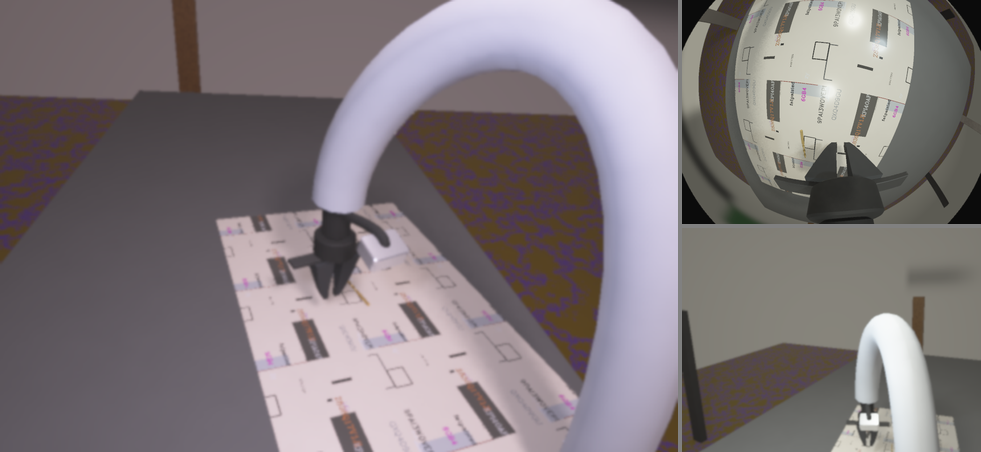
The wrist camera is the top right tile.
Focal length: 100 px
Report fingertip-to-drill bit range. Around 8.8 cm.
